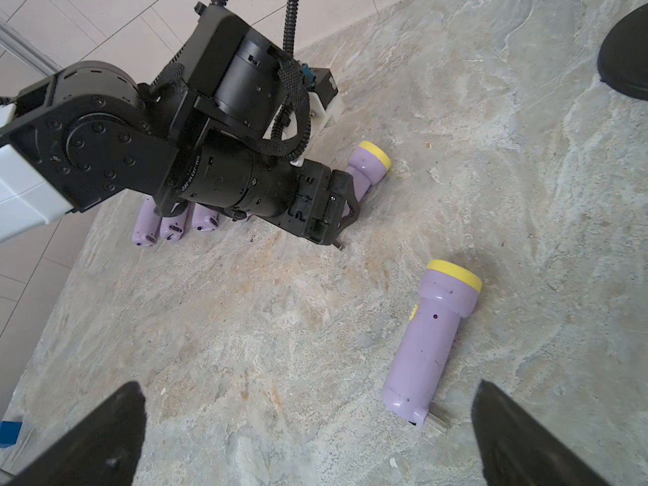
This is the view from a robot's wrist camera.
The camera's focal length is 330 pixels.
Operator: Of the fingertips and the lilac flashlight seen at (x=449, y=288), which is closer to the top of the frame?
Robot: The lilac flashlight seen at (x=449, y=288) is nearer the top of the frame than the fingertips.
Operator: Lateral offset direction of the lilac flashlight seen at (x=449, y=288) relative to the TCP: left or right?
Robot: right
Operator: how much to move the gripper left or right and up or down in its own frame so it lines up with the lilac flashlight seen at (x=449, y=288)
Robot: Go 4.7 inches to the right and 3.6 inches down.
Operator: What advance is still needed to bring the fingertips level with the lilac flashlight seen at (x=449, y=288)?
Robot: That'd be 6.2 inches.
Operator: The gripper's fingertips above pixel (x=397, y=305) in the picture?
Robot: No.
